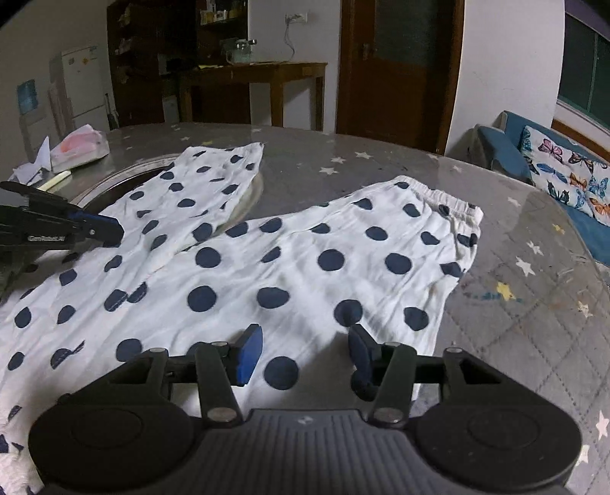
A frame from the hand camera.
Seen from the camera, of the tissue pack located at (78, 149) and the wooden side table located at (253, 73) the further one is the wooden side table.
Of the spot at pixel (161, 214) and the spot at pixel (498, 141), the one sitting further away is the spot at pixel (498, 141).
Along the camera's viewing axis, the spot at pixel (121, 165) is 41.4 centimeters out.
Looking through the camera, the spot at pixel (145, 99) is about 275.5 centimeters away.
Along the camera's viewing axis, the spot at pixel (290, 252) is 22.0 centimeters out.
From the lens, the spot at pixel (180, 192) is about 31.4 centimeters away.
